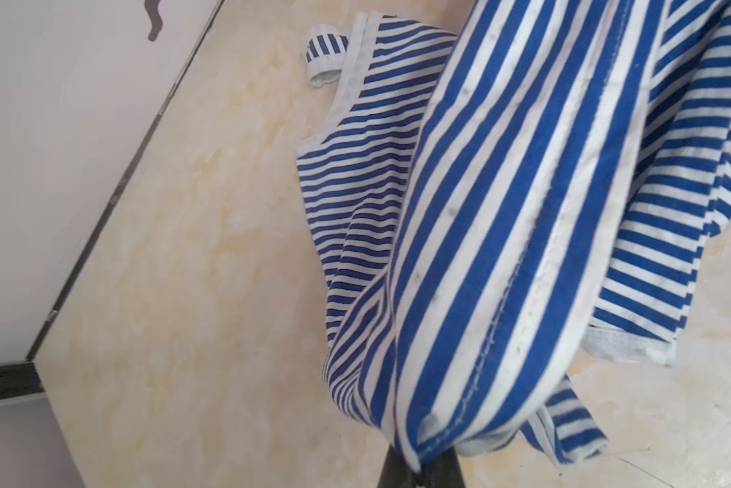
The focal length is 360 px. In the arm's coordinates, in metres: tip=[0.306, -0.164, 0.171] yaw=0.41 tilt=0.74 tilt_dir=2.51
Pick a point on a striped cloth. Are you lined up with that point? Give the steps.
Striped cloth: pixel (473, 160)
Where the gripper would land if lowered straight down: (515, 362)
Gap right in the picture ≈ 0.019 m (as if seen from straight overhead; perspective puts the point's pixel left of the landing spot)
Gap up in the picture ≈ 0.071 m
Picture right, in the arm's axes = (cos(yaw), sin(yaw)) = (cos(0.41), sin(0.41)) = (0.917, 0.399)
Picture up, in the arm's axes = (-sin(yaw), cos(yaw)) = (-0.399, 0.917)
Move = gap right · picture right + gap up · picture up = 0.019 · (0.917, 0.399) + 0.071 · (-0.399, 0.917) = (-0.011, 0.073) m
New position = tip + move = (0.306, -0.164) + (-0.011, 0.073) = (0.295, -0.091) m
Distance to move = √((-0.011)² + 0.073²) = 0.074 m
Lined up (within 0.02 m)? 0.074 ≥ 0.02, so no
